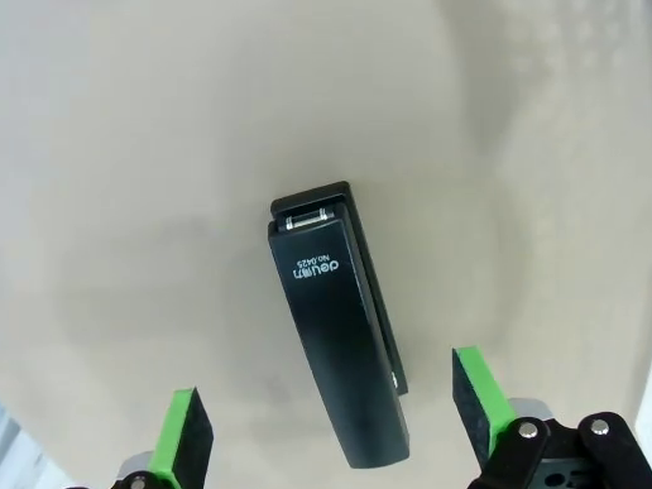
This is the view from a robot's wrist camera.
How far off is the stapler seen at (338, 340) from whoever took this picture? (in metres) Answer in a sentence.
The depth of the stapler seen at (338, 340) is 0.166 metres.

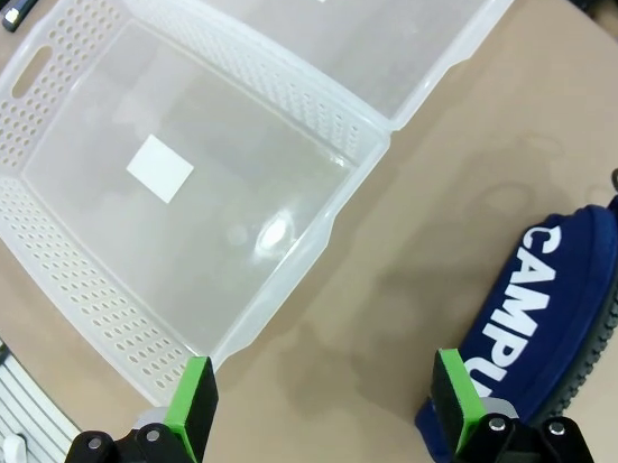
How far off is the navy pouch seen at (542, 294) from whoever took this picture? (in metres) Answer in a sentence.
The depth of the navy pouch seen at (542, 294) is 0.226 metres.

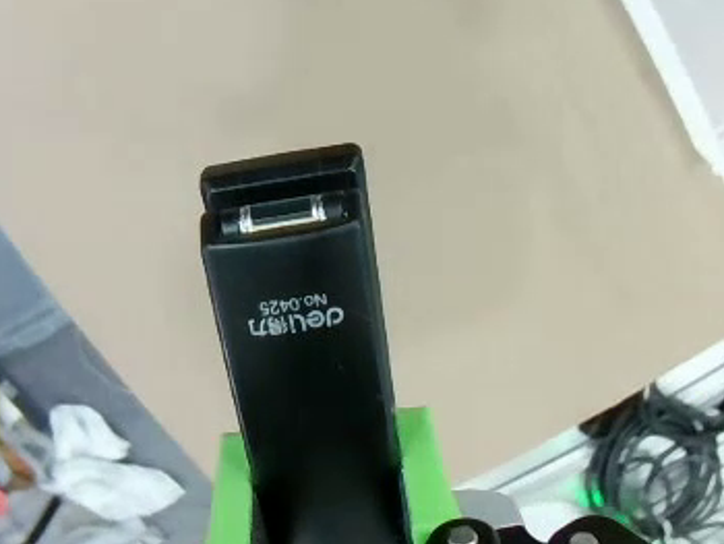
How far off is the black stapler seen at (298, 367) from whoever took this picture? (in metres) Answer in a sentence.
The depth of the black stapler seen at (298, 367) is 0.128 metres.

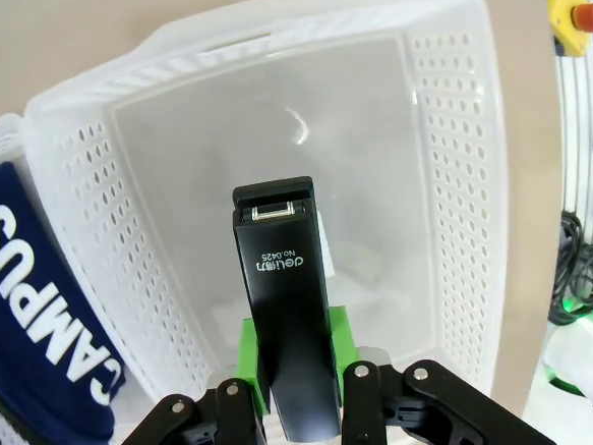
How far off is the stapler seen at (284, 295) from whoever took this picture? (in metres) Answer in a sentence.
The depth of the stapler seen at (284, 295) is 0.128 metres.

